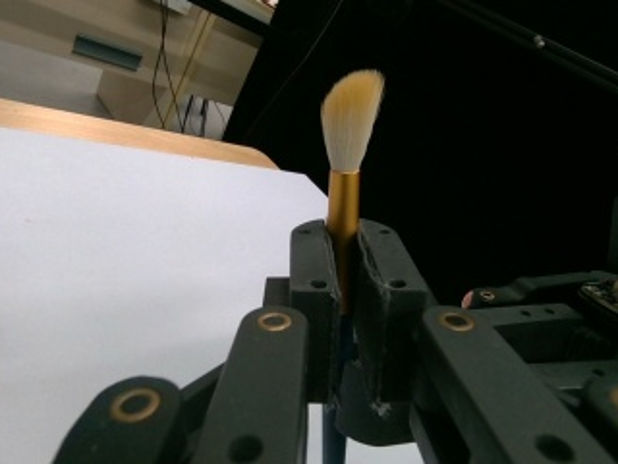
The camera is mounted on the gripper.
sensor-to-point at (205,277) distance = 32 cm
sensor-to-point at (141,283) distance = 28 cm
sensor-to-point at (124,192) distance = 35 cm
